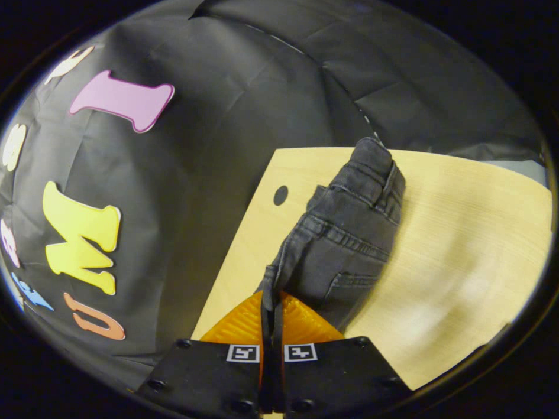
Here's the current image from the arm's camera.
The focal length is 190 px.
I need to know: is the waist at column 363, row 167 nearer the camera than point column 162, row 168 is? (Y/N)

Y

